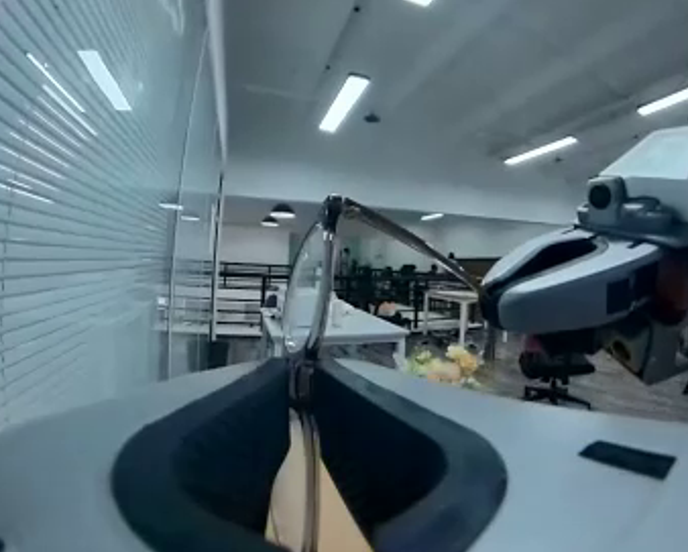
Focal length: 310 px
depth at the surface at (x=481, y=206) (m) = 5.754
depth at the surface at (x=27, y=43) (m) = 0.174
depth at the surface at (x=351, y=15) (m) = 2.483
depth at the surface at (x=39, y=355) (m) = 0.330
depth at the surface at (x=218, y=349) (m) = 3.266
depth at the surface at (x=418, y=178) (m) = 5.267
